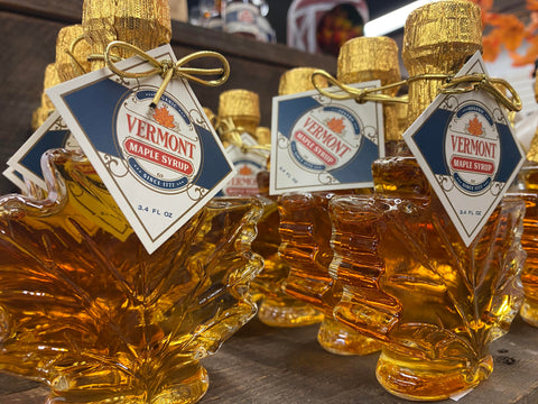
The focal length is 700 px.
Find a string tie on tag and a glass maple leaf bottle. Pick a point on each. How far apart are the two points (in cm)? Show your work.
String tie on tag: pixel (169, 67), depth ≈ 22.2 cm
Glass maple leaf bottle: pixel (315, 208), depth ≈ 27.3 cm
Difference across the image ≈ 6.7 cm
Depth difference = 27.3 - 22.2 = 5.1 cm
Straight-line distance = sqrt(difference across the image^2 + depth difference^2) = sqrt(6.7^2 + 5.1^2) = 8.4 cm
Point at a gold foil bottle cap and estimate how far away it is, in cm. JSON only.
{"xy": [373, 69], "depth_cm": 28.8}
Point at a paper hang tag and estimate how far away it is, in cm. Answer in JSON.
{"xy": [146, 144], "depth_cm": 21.5}
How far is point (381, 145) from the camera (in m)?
0.287
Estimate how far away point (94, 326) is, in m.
0.220
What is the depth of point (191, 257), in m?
0.235
